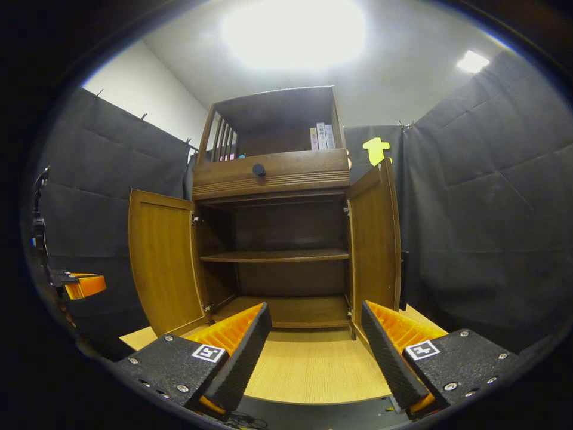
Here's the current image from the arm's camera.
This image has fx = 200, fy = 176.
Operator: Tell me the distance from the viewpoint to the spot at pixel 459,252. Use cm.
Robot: 60.1
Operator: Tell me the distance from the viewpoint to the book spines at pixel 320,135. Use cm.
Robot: 84.2
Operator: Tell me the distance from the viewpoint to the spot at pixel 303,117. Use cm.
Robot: 85.9
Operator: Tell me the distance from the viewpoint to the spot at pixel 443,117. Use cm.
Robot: 69.7
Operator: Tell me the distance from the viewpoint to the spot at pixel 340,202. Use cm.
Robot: 79.6
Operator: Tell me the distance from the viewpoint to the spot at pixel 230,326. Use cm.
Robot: 10.4
